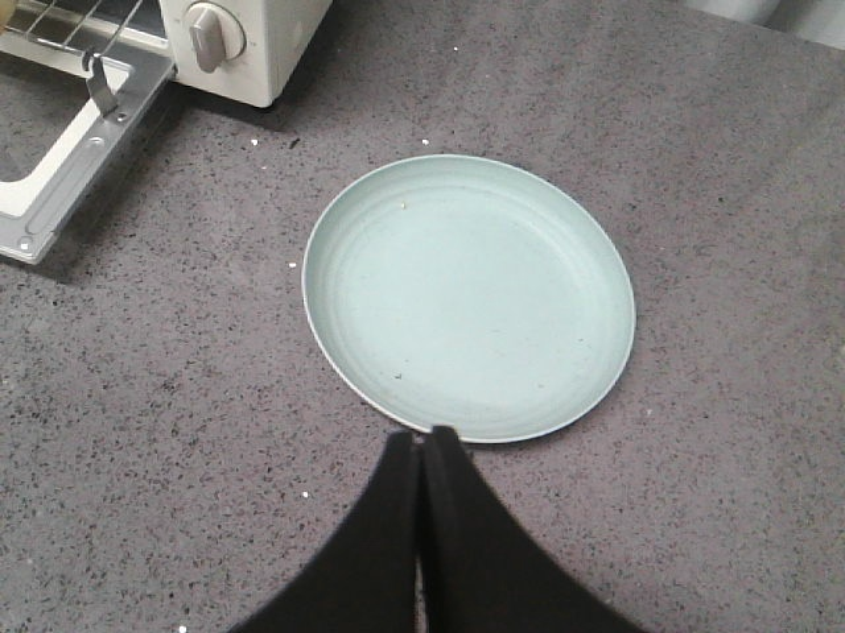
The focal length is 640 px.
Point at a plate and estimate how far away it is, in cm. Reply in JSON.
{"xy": [468, 296], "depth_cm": 40.8}
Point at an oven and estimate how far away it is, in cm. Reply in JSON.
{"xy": [115, 52], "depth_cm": 41.8}
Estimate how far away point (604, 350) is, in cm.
39.2
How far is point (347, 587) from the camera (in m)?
0.069
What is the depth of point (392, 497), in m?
0.088
